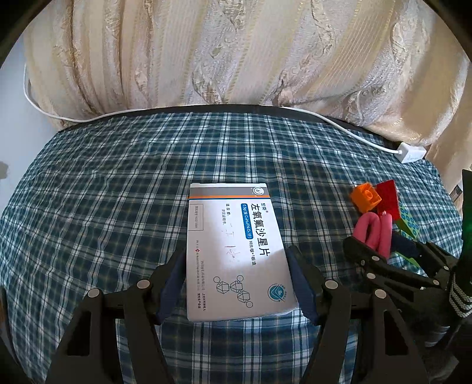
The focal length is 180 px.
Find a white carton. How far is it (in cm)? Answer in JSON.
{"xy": [238, 275], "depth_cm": 9.8}
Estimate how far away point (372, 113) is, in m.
0.274
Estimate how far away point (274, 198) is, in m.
0.195
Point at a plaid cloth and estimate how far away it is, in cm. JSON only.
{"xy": [96, 212], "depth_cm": 16.9}
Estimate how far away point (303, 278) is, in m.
0.083
